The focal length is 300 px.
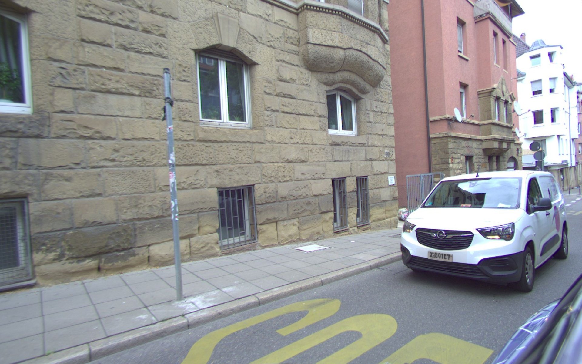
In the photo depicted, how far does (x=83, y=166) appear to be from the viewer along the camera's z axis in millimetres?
4874

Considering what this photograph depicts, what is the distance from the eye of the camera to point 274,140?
7.44 m

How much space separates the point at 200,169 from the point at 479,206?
507cm

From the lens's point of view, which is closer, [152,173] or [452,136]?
[152,173]

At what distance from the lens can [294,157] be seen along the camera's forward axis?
778cm

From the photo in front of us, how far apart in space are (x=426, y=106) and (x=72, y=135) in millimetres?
14811

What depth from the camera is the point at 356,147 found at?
9.50 m

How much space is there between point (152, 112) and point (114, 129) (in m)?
0.73

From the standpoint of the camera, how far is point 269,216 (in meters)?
7.19

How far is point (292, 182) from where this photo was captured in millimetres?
7720

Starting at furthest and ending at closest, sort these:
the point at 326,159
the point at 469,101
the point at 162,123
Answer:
the point at 469,101, the point at 326,159, the point at 162,123

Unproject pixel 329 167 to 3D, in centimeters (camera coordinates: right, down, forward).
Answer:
(124, -31, 870)

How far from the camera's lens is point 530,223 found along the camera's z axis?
4.46 m

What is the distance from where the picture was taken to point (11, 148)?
4329 millimetres

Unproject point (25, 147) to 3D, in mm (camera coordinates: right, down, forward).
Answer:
(-3853, -433, 4429)

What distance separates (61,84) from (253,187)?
395 centimetres

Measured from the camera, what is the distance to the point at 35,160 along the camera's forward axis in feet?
14.7

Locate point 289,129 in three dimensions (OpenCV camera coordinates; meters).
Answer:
(0.06, -1.23, 7.75)

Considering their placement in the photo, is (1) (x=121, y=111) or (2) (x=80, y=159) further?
(1) (x=121, y=111)

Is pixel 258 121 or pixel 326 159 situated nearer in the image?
pixel 258 121

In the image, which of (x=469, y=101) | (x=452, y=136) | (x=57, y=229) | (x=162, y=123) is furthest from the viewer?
(x=469, y=101)

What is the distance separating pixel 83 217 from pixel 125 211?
2.03 feet

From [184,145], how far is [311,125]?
12.0 ft
